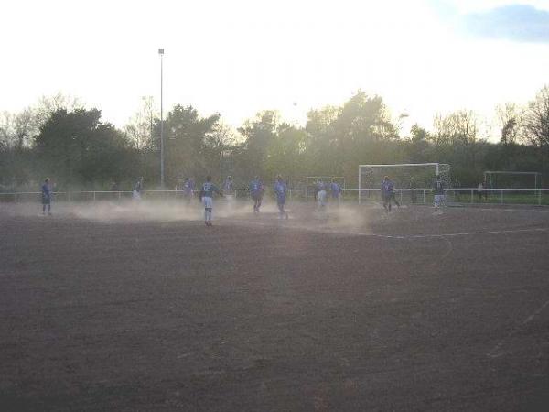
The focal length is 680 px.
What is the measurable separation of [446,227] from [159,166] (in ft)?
142

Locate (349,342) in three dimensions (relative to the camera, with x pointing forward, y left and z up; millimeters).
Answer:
(7133, -788, -1429)

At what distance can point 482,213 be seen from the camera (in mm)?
32594

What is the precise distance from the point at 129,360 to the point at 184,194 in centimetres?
4047

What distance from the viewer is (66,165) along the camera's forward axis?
60250mm

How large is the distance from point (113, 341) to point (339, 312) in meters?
2.97

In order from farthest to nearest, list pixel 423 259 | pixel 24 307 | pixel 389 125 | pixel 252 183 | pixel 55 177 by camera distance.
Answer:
pixel 389 125 → pixel 55 177 → pixel 252 183 → pixel 423 259 → pixel 24 307

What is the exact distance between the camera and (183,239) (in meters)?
20.2

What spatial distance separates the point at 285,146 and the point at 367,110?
927 cm

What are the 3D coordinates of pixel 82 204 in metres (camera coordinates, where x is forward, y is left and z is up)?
(47.31, 13.28, 0.10)

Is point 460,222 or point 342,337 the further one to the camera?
point 460,222

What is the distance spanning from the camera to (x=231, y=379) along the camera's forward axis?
5867mm

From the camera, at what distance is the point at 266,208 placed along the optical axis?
1657 inches

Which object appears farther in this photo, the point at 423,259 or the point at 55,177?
the point at 55,177

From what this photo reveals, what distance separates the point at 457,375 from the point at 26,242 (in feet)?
53.1

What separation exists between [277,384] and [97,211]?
34.5 meters

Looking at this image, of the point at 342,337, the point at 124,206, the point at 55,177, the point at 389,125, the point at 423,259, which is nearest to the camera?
the point at 342,337

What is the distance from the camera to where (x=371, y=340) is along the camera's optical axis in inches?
285

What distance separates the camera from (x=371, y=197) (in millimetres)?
46562

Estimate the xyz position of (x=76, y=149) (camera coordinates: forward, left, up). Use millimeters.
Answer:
(61156, 17740, 5039)

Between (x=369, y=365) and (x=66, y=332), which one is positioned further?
(x=66, y=332)

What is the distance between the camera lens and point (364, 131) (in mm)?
69062

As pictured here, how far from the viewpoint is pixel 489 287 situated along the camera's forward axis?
35.0ft
